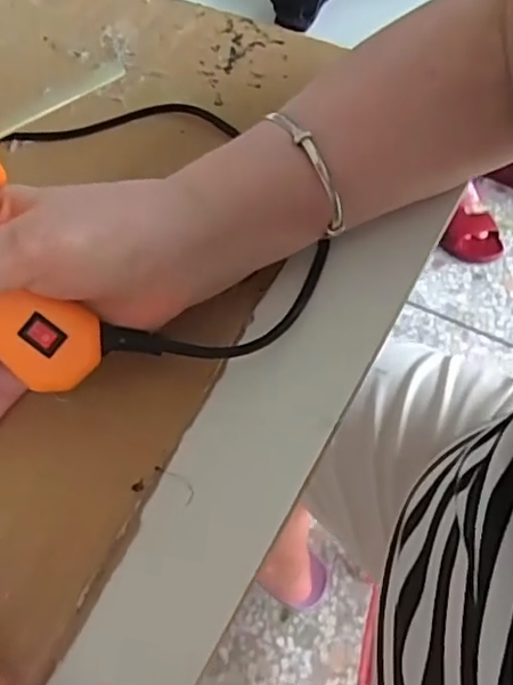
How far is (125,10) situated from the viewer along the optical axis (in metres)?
0.402

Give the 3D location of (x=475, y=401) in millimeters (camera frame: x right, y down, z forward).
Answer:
(156, 40, 483)

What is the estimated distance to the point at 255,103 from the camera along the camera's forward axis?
0.359 m

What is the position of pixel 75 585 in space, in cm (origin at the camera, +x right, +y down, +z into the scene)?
(-6.6, 8.6, 24.8)

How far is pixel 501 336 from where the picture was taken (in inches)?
46.41

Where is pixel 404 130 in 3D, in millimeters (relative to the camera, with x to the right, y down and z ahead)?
(66, -94, 284)

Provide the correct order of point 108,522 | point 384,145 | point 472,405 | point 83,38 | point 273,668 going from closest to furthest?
point 108,522, point 384,145, point 83,38, point 472,405, point 273,668

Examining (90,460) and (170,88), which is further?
(170,88)

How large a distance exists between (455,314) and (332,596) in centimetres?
52.4

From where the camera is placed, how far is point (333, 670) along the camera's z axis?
0.944 metres

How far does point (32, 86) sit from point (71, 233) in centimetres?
20.2

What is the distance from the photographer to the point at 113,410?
0.885 feet

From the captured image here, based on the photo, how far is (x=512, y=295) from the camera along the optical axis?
3.986ft

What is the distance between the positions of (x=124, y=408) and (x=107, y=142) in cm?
16.3

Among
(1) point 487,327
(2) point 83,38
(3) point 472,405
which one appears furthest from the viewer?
(1) point 487,327

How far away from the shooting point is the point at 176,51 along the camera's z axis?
1.255 ft

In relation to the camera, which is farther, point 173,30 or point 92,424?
point 173,30

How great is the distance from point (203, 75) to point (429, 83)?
151 millimetres

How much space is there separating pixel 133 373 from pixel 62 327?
42 mm

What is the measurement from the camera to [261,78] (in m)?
0.369

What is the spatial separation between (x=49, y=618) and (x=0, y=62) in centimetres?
31.6

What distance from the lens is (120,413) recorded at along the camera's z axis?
0.884ft

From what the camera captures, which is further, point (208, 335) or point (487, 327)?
point (487, 327)
